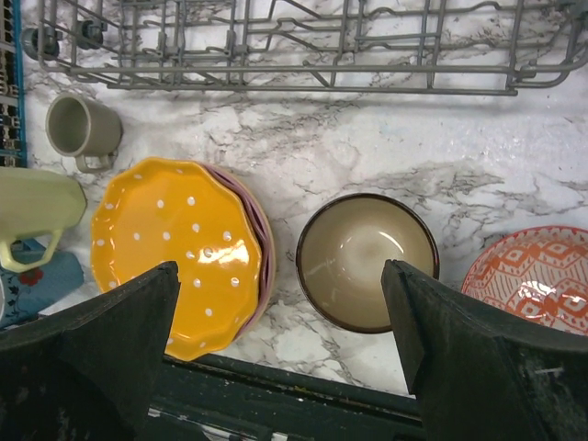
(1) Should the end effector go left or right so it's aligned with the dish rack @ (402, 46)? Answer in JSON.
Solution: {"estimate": "right"}
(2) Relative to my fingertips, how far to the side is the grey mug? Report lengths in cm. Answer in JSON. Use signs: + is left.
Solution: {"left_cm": 25.3}
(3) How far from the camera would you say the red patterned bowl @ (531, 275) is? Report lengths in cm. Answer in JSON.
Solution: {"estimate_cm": 29.1}
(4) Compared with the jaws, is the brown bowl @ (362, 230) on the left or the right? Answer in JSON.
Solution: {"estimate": "right"}
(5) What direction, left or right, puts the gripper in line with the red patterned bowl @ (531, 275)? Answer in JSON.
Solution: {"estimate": "right"}
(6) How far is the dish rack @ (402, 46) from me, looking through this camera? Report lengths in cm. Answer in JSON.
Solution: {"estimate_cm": 31.2}
